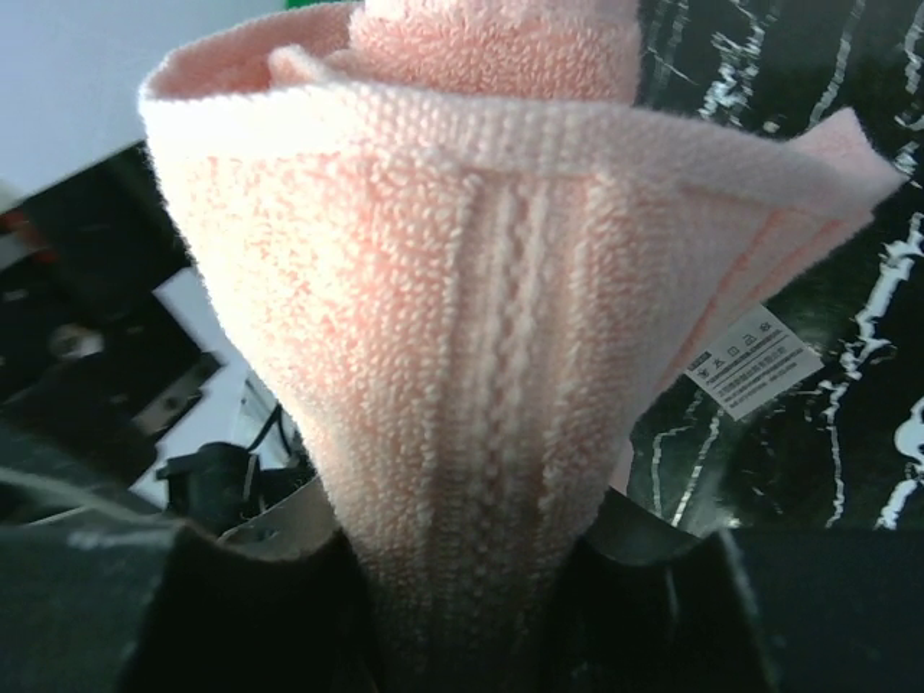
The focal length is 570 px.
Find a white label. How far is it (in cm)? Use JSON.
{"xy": [758, 360], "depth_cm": 25.6}
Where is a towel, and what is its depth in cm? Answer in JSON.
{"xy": [464, 253], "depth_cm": 5.4}
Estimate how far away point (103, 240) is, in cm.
21.4
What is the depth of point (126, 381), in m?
0.222
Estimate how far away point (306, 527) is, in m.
0.076
